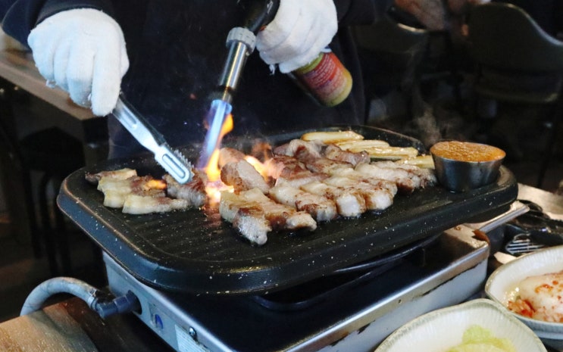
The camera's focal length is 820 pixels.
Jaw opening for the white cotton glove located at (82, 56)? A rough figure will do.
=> roughly 107 millimeters
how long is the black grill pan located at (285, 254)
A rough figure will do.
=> roughly 387 millimeters
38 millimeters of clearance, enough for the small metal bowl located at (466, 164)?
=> no
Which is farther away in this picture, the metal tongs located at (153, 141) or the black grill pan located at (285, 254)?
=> the metal tongs
